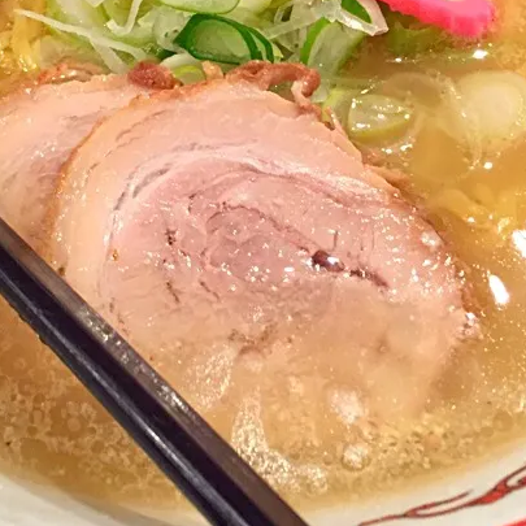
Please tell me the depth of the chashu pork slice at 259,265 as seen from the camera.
8.4 in
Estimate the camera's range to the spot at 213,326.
8.2 in
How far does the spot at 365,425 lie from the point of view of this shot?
8.0 in
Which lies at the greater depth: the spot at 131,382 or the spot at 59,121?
The spot at 59,121
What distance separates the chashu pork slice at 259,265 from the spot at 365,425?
1.2 in
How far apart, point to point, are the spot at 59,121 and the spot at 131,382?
2.7 in
